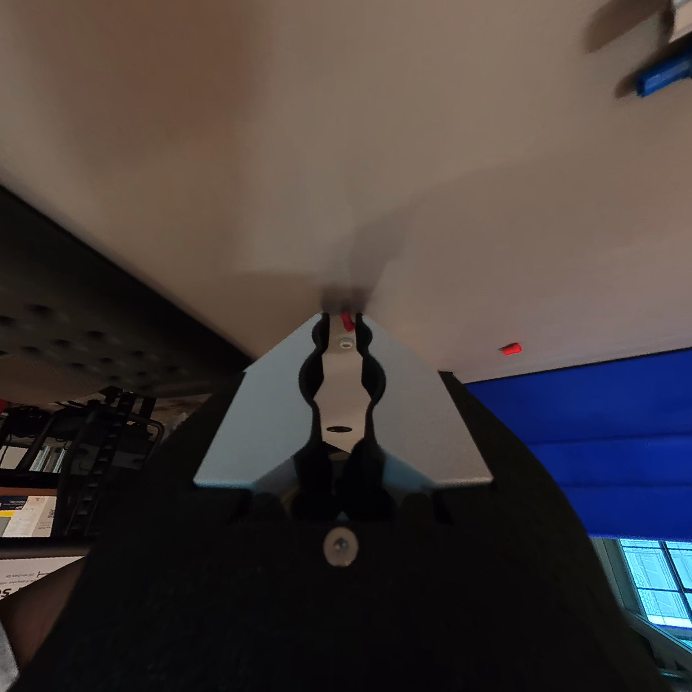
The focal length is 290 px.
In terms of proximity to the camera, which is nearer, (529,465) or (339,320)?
(529,465)

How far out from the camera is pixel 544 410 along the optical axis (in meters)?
0.202

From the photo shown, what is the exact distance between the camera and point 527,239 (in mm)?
111

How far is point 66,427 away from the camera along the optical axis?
5.353ft

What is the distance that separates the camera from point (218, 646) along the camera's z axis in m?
0.040

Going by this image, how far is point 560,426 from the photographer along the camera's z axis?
0.192 meters

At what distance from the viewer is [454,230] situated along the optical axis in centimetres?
10.7

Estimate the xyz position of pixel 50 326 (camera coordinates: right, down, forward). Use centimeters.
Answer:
(-13.4, -0.9, 13.1)

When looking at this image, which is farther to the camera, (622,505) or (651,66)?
(622,505)

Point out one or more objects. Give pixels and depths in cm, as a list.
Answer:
- small red pin (346, 322): 15.1 cm
- grey table (337, 150): 8.3 cm

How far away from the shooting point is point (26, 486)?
136.0cm

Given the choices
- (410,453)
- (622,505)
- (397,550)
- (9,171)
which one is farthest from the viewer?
(622,505)

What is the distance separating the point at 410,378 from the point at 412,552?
0.167 ft

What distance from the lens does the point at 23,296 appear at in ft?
0.368

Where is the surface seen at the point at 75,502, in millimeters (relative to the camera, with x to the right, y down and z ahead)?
(-1277, 737, 1369)

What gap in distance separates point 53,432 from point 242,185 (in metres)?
2.257

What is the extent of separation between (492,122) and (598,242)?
70 mm

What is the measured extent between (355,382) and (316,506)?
151 millimetres
